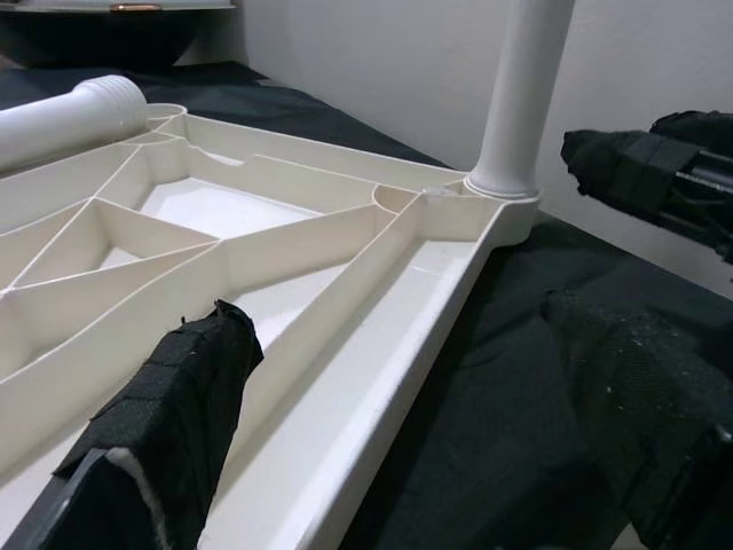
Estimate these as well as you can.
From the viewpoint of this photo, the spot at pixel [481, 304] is 25 cm away.
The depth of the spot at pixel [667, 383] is 7 cm.
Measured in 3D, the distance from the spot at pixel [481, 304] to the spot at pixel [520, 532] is 12 cm.
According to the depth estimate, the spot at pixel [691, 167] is 16 cm from the camera.
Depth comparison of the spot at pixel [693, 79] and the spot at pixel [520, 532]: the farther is the spot at pixel [693, 79].
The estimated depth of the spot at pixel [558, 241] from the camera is 32 cm.
